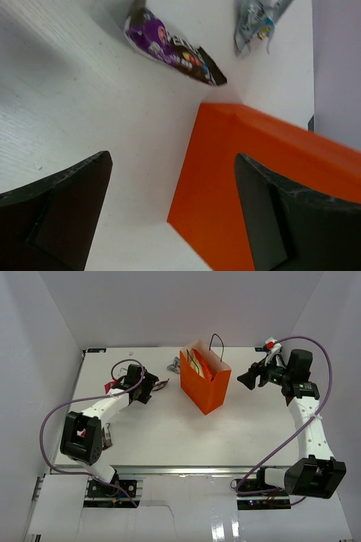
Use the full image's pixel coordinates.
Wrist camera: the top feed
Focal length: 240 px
Quick one: fingertip distance to the silver-grey wrapper seen at (256, 21)? Give it in millimeters.
244 millimeters

Quick one: fingertip distance to the purple wrapper seen at (172, 47)? Give it in millimeters.
106 millimeters

